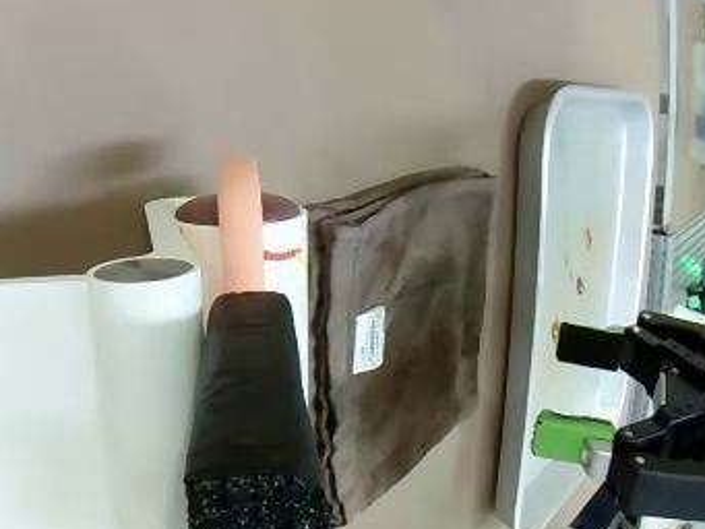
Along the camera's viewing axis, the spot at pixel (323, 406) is 34.5 cm out.
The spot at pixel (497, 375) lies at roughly 53.2 cm from the camera.
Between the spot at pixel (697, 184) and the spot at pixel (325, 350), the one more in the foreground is the spot at pixel (325, 350).
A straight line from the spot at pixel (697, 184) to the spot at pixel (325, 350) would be 193.6 cm long.
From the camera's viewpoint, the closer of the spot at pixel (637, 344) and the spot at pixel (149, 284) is the spot at pixel (149, 284).
